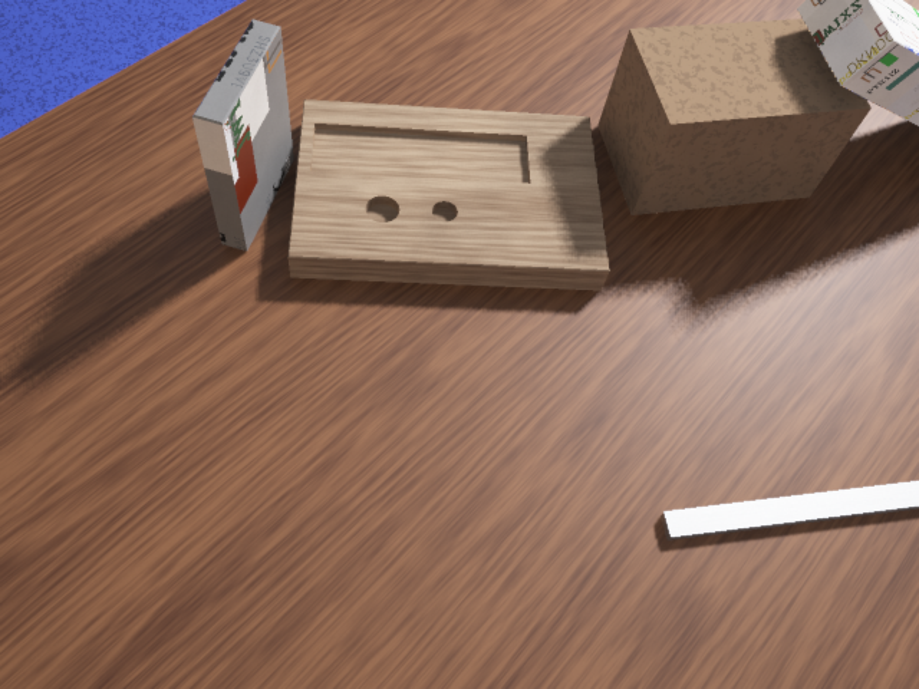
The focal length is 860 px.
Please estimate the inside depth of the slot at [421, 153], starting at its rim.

0.4 centimeters.

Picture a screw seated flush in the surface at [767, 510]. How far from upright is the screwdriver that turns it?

0 degrees.

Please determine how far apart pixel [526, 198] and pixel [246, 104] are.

14.1 centimeters.

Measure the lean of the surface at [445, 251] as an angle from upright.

90 degrees.

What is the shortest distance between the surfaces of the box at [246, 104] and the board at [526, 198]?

0.4 centimeters.

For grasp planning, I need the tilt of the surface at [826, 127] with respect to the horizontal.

90 degrees.

